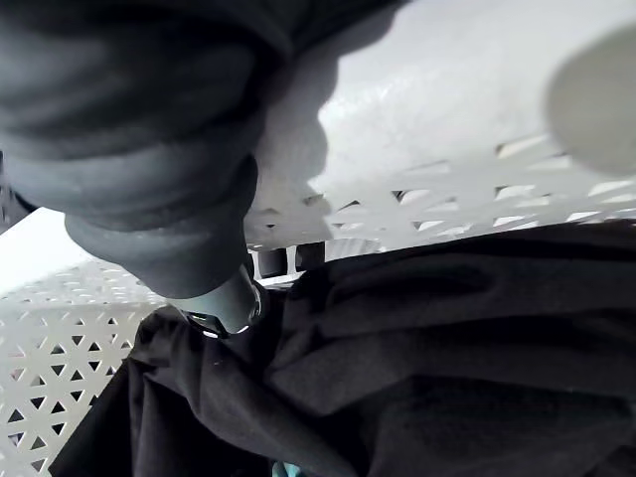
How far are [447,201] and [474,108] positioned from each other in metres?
0.033

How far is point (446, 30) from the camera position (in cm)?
4.8

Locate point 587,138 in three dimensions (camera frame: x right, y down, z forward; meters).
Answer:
(0.061, -0.025, 0.065)

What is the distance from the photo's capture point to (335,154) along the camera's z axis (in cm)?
7.0

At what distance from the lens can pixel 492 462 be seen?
0.094m

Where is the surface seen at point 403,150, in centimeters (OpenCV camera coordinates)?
(2.2, -2.3, 6.9)

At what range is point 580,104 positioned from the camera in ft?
0.186

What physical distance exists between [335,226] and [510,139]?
51mm

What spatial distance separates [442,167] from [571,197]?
0.051m

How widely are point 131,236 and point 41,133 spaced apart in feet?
0.080

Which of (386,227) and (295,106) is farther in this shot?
(386,227)

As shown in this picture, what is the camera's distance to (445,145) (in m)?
0.067

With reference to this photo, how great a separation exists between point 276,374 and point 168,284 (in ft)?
0.179

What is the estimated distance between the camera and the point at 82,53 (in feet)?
0.122

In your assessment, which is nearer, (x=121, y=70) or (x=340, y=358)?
(x=121, y=70)

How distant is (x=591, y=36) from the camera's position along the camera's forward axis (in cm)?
4.5

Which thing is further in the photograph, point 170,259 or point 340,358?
point 340,358

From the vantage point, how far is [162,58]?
0.135 feet

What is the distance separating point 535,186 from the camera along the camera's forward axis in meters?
0.084

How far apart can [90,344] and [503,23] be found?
0.286m

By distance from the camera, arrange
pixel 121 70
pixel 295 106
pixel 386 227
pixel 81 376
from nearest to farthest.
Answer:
pixel 121 70 < pixel 295 106 < pixel 386 227 < pixel 81 376

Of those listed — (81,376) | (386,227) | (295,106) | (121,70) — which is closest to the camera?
(121,70)

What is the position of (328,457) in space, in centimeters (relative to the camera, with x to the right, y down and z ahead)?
(0.7, 7.0, 10.1)
